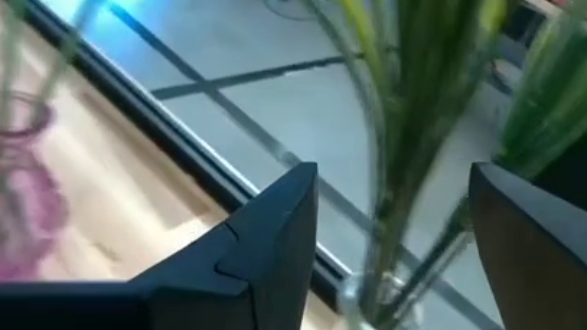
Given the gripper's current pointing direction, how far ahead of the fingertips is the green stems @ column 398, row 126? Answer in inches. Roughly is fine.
approx. 1 in
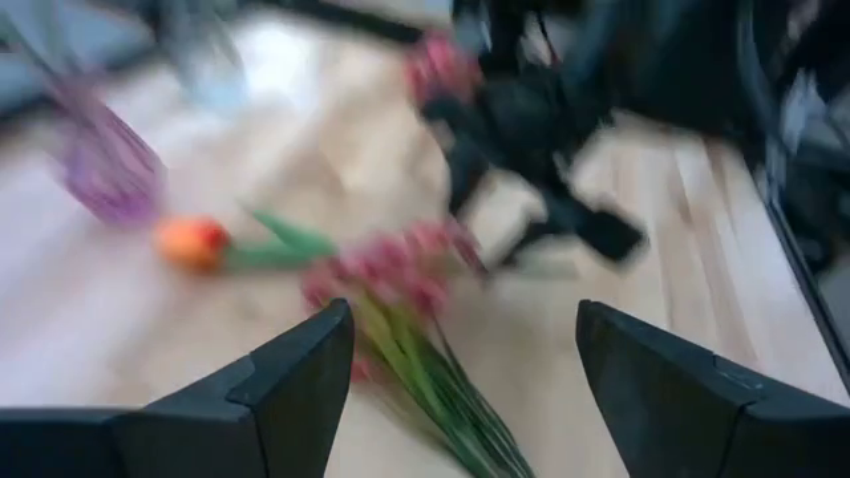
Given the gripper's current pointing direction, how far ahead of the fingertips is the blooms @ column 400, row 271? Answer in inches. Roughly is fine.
approx. 6 in
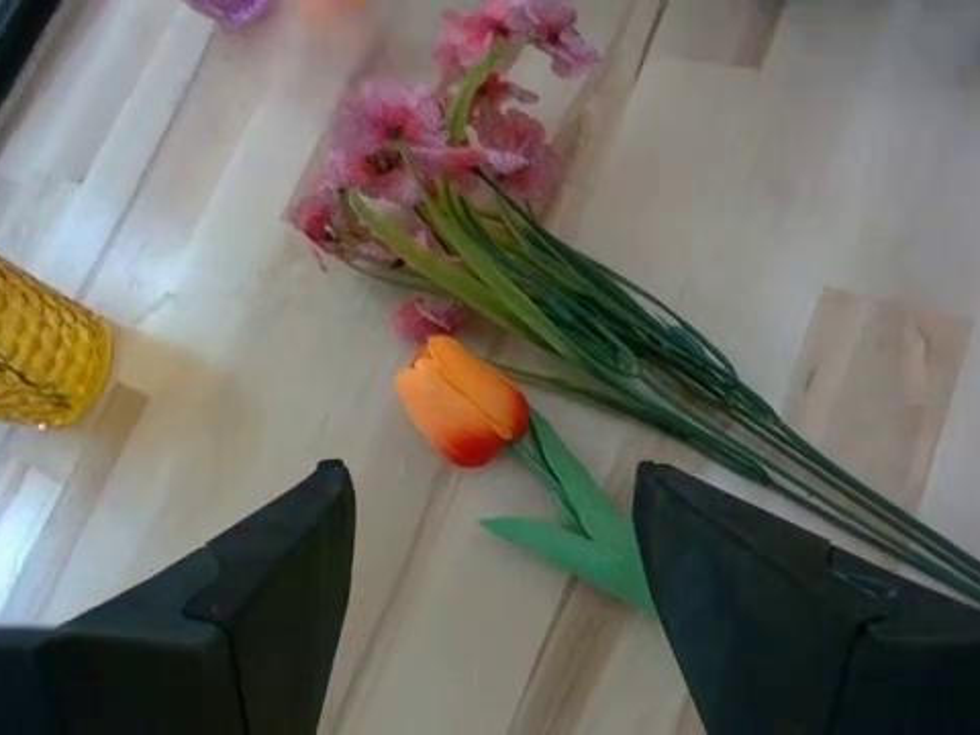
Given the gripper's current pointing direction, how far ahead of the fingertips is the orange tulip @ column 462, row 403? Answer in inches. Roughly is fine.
approx. 4 in
